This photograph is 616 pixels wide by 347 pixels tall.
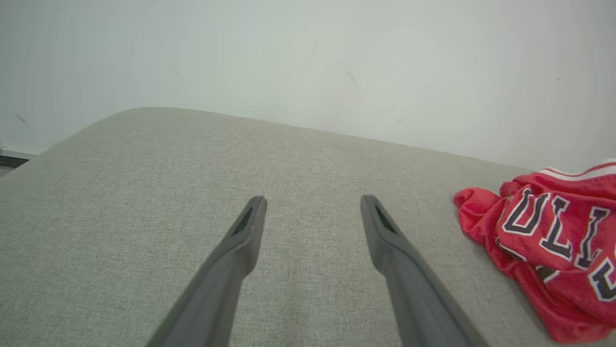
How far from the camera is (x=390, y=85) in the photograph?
60.7 cm

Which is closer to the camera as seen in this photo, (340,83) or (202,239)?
(202,239)

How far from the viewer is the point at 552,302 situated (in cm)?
18.2

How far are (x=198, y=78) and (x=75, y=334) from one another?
0.574m

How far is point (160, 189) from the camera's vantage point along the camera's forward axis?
23.8cm

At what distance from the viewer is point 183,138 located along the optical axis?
333mm

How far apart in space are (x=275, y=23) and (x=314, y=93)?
18.1 centimetres

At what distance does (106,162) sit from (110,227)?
114mm

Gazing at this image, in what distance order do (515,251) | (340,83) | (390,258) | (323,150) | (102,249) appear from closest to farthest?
(390,258), (102,249), (515,251), (323,150), (340,83)

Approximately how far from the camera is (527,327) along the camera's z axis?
0.610 feet

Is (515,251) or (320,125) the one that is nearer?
(515,251)

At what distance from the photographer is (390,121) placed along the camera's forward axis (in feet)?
2.166

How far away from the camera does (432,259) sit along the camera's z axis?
223 millimetres

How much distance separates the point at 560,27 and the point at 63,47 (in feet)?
3.993

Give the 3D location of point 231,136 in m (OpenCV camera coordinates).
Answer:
(-0.114, -0.046, 0.361)

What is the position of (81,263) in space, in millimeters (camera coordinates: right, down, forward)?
(-165, 71, 167)

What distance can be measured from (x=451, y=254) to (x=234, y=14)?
1.954ft

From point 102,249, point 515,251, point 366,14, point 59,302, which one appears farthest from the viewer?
point 366,14

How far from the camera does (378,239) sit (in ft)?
0.257

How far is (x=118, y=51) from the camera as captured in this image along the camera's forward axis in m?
0.552

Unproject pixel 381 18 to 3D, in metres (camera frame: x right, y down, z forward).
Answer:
(0.168, -0.335, 0.530)

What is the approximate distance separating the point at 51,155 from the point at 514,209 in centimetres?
52.0
